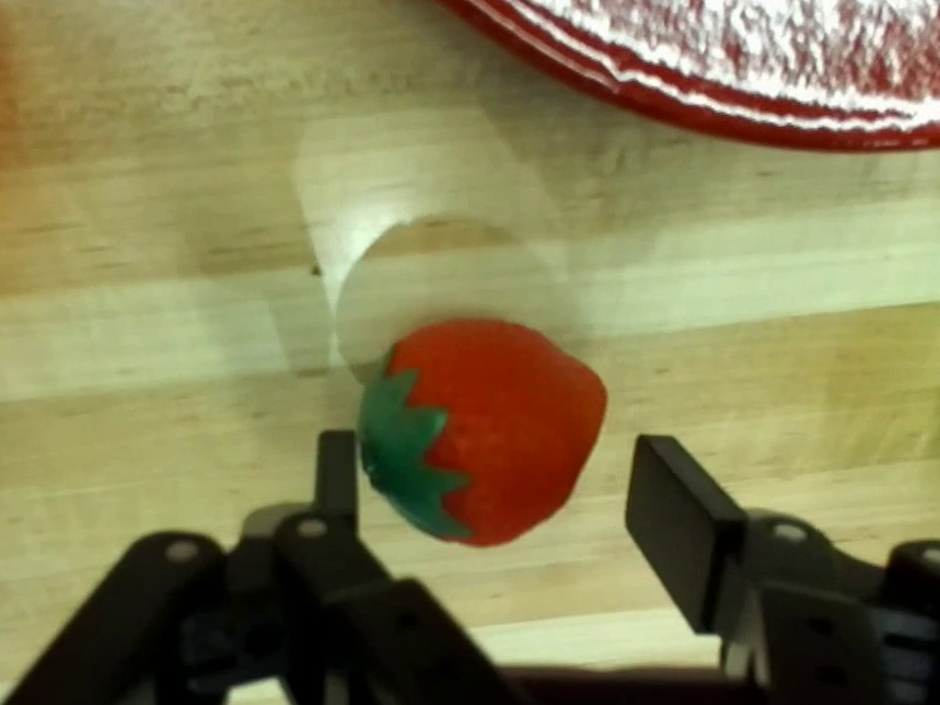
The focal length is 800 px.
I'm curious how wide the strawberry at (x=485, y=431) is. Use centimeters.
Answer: 4.4 centimeters
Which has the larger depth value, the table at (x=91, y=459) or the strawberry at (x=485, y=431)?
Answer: The table
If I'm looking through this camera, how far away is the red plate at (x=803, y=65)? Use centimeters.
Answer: 12.0 centimeters
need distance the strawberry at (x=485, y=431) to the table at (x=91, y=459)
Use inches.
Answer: 3.8 inches
